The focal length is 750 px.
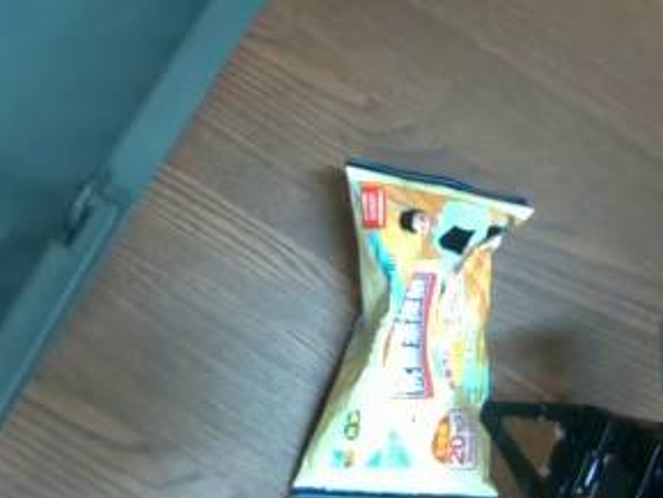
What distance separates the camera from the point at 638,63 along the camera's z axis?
60.0 cm

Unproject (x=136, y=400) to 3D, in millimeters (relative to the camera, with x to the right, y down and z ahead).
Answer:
(-126, 97, 488)

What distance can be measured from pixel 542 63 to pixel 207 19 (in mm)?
418

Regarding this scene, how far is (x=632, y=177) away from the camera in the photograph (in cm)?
58.4

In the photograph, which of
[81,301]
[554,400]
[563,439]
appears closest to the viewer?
[563,439]

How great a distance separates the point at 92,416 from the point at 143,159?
307 millimetres

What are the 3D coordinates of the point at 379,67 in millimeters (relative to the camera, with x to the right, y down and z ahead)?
(36, -137, 554)

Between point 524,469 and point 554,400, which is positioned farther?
point 554,400

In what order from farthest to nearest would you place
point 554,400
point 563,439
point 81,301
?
point 554,400
point 81,301
point 563,439

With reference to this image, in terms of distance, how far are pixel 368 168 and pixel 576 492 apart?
0.244 meters

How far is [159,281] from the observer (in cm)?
50.1

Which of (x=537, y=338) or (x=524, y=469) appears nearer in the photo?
(x=524, y=469)

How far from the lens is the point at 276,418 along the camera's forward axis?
0.504m

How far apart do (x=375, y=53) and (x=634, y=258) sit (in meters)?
0.252

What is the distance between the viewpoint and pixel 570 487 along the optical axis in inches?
15.50

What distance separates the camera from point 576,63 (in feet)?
1.933

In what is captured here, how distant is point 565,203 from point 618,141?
72mm

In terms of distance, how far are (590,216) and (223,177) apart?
0.918ft

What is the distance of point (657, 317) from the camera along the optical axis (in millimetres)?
571

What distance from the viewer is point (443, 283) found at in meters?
0.503

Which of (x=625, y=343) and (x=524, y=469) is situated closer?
(x=524, y=469)

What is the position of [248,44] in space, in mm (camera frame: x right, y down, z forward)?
(-60, -150, 536)

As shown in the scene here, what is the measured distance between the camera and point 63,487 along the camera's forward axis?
0.472 meters
